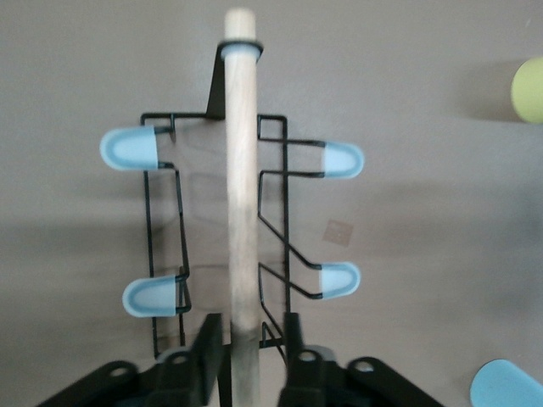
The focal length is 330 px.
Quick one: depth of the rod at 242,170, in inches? 5.7 in
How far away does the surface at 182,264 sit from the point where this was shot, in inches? 12.2 in
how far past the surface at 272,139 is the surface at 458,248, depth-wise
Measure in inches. 2.5 in
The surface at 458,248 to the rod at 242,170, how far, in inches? 13.0 in
